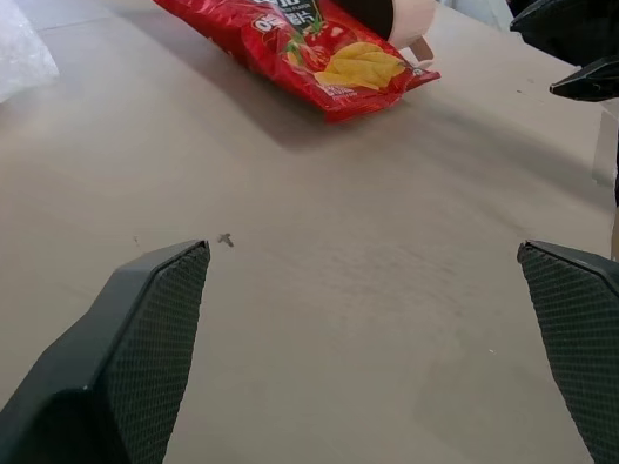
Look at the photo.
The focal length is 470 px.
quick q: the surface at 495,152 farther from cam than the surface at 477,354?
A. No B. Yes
B. Yes
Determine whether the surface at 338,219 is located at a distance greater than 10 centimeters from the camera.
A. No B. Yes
B. Yes
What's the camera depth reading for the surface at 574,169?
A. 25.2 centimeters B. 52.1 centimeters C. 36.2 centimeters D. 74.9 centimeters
C. 36.2 centimeters
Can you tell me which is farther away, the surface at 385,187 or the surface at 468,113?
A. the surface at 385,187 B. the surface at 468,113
B. the surface at 468,113
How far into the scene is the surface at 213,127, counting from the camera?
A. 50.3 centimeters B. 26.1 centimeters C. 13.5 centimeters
B. 26.1 centimeters
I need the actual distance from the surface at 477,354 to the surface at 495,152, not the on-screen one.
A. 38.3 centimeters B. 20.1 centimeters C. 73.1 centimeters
B. 20.1 centimeters
